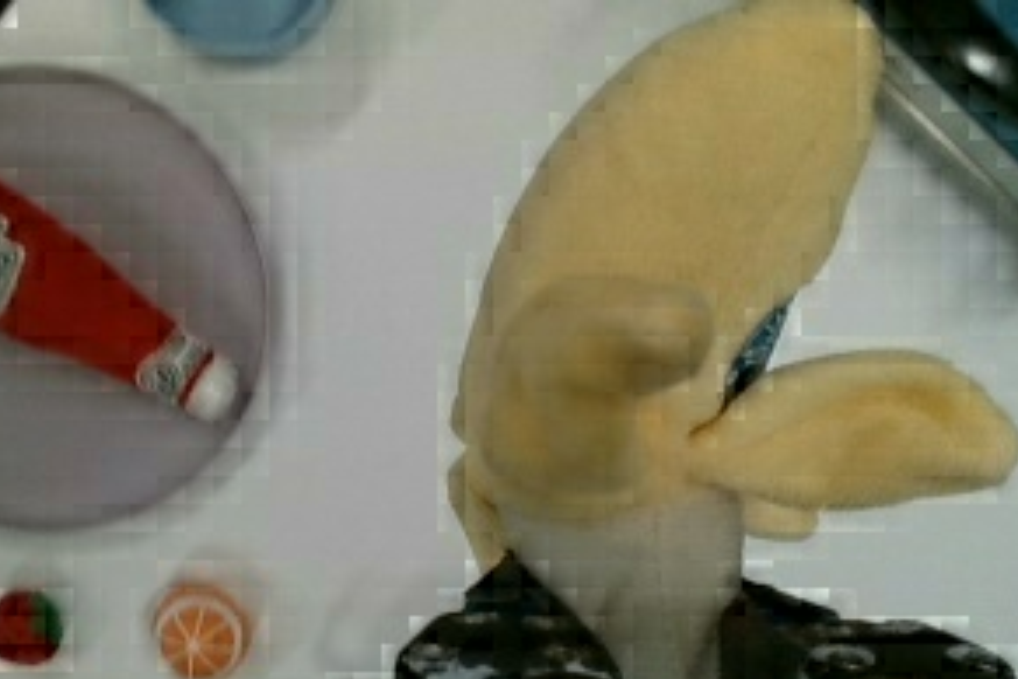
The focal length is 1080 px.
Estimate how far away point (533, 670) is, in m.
0.118
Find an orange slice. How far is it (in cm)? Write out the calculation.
Pixel: (201, 628)
Opposite edges: (155, 631), (246, 631)
Size in the image = 246 - 155 = 91 px
True size: about 4.9 cm
Distance from the camera = focal length * true size / size in the image = 1080 * 4.9 / 91 = 58.2 cm
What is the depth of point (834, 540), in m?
0.602
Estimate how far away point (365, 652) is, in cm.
59.3
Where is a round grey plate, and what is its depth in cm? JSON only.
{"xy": [36, 446], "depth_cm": 59.3}
